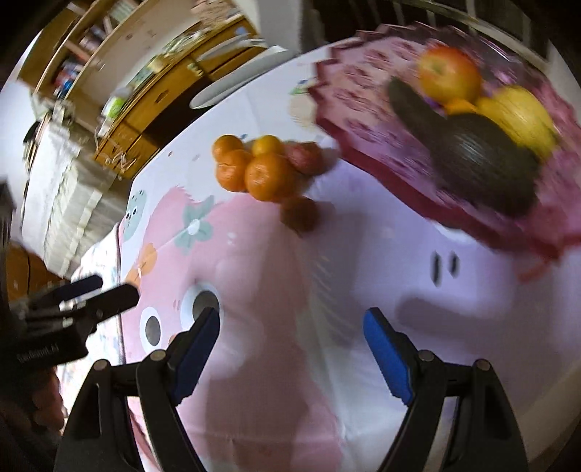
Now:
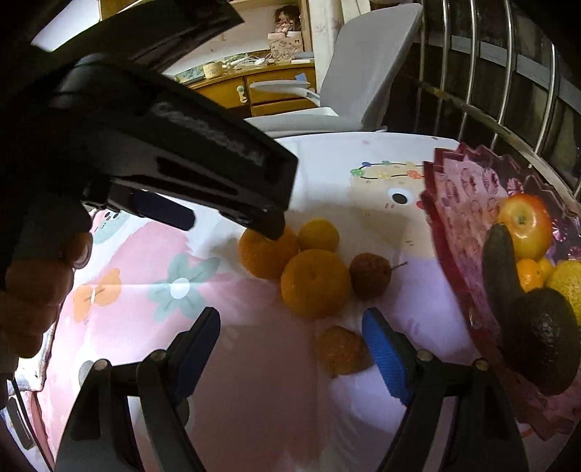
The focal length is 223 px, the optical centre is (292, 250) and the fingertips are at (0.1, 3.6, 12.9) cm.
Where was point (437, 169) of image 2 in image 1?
[329, 62]
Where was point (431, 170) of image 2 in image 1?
[320, 66]
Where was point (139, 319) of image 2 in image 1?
[174, 263]
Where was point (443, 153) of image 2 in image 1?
[337, 48]
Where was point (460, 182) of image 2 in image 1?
[367, 63]
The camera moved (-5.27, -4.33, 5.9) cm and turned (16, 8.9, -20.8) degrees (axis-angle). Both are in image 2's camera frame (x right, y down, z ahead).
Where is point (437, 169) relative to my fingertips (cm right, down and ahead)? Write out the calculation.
Match in image 1: (329, 62)
Lens distortion: noticeable, but triangulation still works here
With the camera's turn undone = (329, 62) rotated by (-16, -8.9, 20.8) degrees = (334, 167)
Shift in x = 334 − 437 = -103 px
Pixels from centre = 334 − 292 = 42 px
Depth = (focal length × move right − pixels from centre × move ahead) ÷ shift = (223 × (-5.27) − 42 × 5.9) ÷ (-103) = (-1175.21 − 247.8) ÷ (-103) = -1423.01 ÷ (-103) = 13.8 cm
Right of the camera ≈ 11.3 cm
Down from the camera ≈ -6.4 cm
From the fingertips = (right, down, depth) − fingertips = (11.3, -6.4, 13.8) − (0.1, 3.6, 12.9) = (11.2, -10.0, 0.9) cm
Between the fingers? no
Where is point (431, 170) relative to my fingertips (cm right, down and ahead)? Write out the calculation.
Match in image 1: (320, 66)
Lens distortion: noticeable, but triangulation still works here
With the camera's turn undone = (320, 66) rotated by (-16, -8.9, 20.8) degrees = (327, 166)
Shift in x = 327 − 431 = -104 px
Pixels from centre = 327 − 292 = 35 px
Depth = (focal length × move right − pixels from centre × move ahead) ÷ shift = (223 × (-5.27) − 35 × 5.9) ÷ (-104) = (-1175.21 − 206.5) ÷ (-104) = -1381.71 ÷ (-104) = 13.3 cm
Right of the camera ≈ 10.3 cm
Down from the camera ≈ -6.0 cm
From the fingertips = (right, down, depth) − fingertips = (10.3, -6.0, 13.3) − (0.1, 3.6, 12.9) = (10.2, -9.6, 0.4) cm
Between the fingers? no
